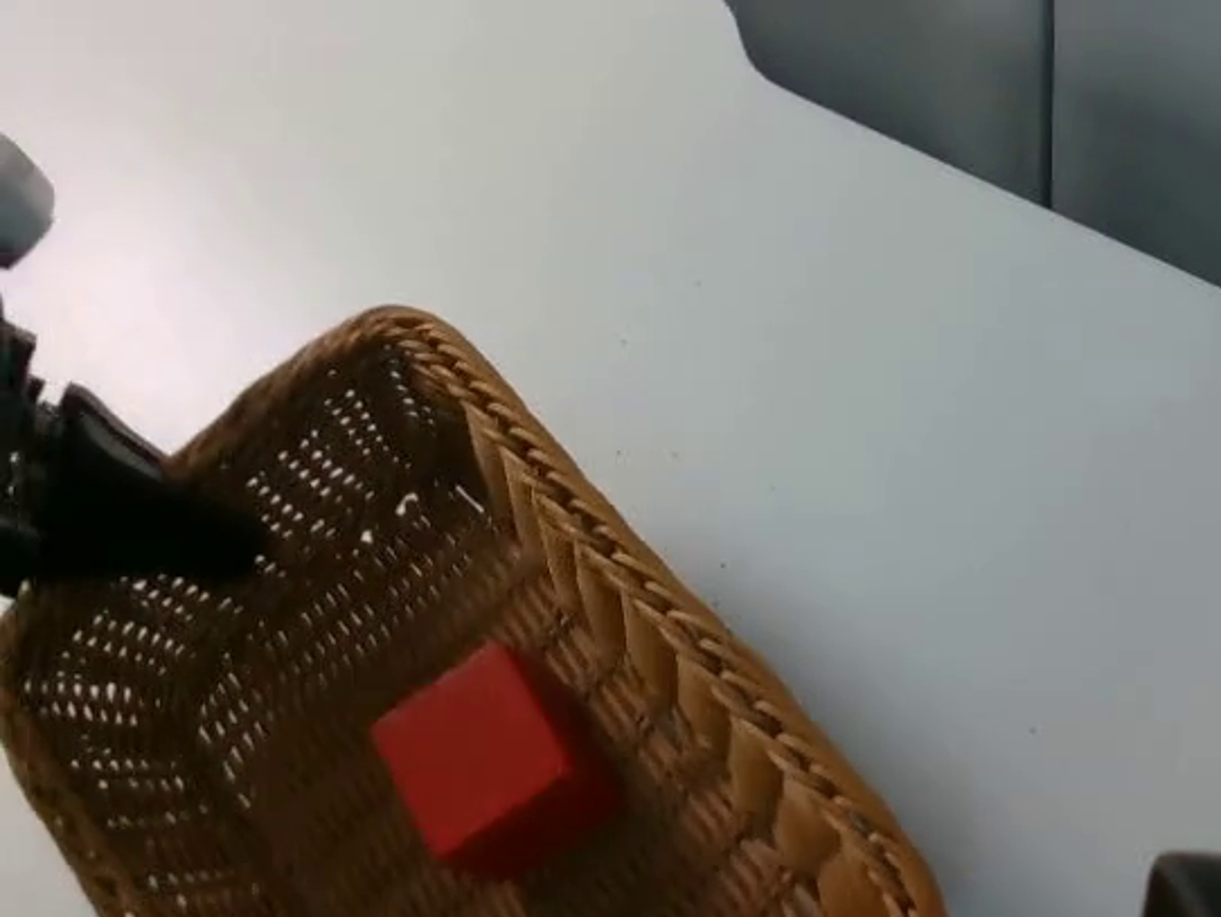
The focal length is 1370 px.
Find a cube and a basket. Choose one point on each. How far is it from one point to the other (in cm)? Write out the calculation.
Cube: pixel (485, 755), depth ≈ 42.4 cm
Basket: pixel (679, 654), depth ≈ 40.3 cm
Difference in the image plane ≈ 6.9 cm
Depth difference = 42.4 - 40.3 = 2.1 cm
Distance = √(difference in the image plane² + depth difference²) = √(6.9² + 2.1²) = 7.2 cm
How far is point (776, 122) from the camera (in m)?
0.60
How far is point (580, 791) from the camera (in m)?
0.43
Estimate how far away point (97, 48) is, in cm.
71.3
